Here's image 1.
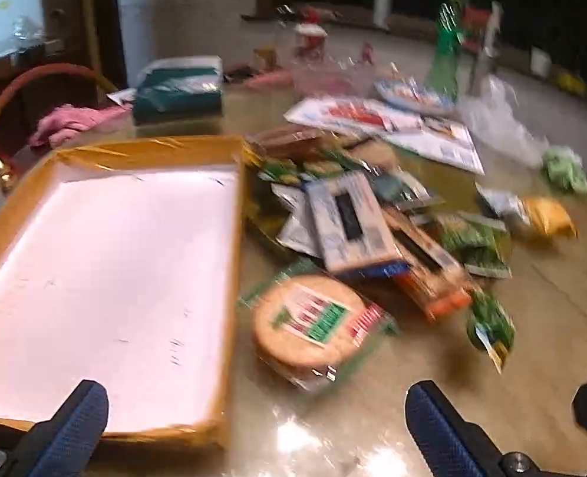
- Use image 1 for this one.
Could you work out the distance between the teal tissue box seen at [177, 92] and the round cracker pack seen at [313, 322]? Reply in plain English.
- They're about 42.2 cm apart.
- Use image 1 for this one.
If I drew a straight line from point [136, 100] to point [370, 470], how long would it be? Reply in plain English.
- Approximately 52.7 cm.
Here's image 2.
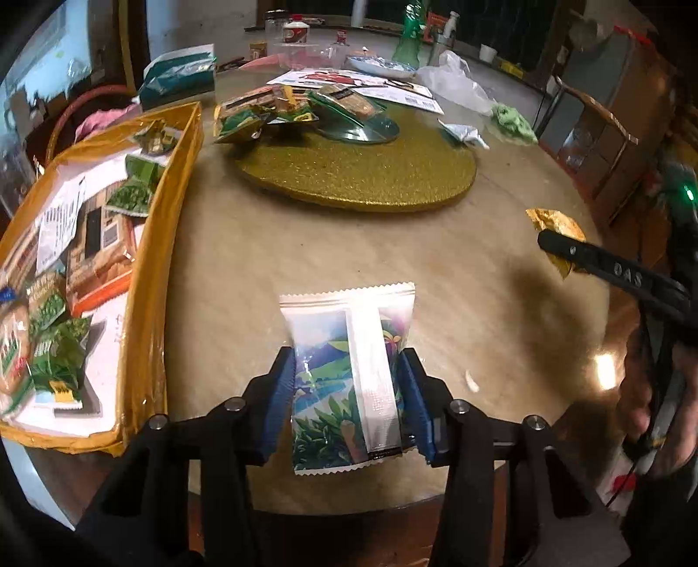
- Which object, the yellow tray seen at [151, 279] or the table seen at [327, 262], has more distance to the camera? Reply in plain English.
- The table is farther.
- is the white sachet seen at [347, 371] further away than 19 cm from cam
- no
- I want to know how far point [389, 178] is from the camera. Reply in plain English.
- Approximately 23.7 cm.
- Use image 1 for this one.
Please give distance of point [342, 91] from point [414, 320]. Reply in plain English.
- It comes to 51.5 cm.
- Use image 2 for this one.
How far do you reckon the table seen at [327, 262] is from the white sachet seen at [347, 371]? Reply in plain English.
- Roughly 10.7 cm.
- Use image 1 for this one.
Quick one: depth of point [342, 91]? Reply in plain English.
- Roughly 66.2 cm.
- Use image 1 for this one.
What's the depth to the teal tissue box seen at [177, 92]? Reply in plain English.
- About 48.6 cm.
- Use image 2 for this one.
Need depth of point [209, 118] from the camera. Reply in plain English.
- Point [209, 118] sits about 32.2 cm away.
